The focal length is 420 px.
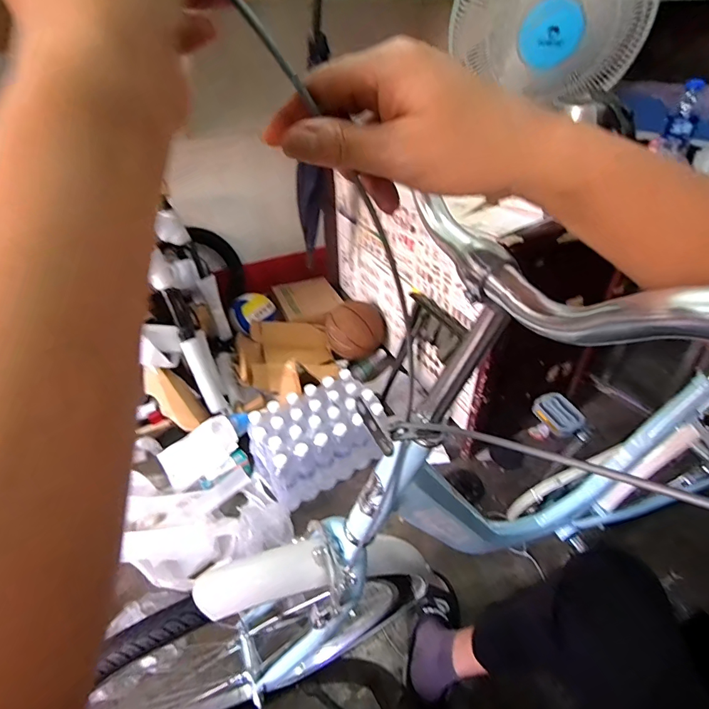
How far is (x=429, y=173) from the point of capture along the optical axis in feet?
0.706

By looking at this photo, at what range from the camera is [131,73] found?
0.139m

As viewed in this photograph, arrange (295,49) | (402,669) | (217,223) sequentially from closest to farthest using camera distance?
(402,669), (295,49), (217,223)

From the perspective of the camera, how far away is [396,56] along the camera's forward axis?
20.1 centimetres

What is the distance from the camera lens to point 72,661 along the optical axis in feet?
0.462

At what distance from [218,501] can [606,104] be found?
1326 millimetres

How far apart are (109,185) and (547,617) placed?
31.91 inches

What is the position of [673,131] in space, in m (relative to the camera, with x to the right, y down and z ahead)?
(0.723, -0.506, 0.949)

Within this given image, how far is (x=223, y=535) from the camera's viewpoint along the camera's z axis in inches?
41.90

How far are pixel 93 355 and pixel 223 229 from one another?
187.2 cm

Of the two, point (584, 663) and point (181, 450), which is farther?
point (181, 450)

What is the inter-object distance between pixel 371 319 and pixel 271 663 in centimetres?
116.2

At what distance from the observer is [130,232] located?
0.145 metres

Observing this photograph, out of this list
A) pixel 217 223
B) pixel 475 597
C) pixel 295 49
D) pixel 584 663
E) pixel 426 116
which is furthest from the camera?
pixel 217 223

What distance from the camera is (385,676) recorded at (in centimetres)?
88.2

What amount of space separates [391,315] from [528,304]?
54.86 inches

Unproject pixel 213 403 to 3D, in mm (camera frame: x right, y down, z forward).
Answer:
(-471, 162, 1396)

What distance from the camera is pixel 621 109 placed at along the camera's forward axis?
2.655 feet

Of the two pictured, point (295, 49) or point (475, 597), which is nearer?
point (475, 597)

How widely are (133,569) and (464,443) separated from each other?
97.2cm

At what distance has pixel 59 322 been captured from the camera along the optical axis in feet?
0.412

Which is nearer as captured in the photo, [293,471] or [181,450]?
[293,471]

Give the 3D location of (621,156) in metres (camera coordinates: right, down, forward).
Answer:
(0.128, -0.095, 0.200)
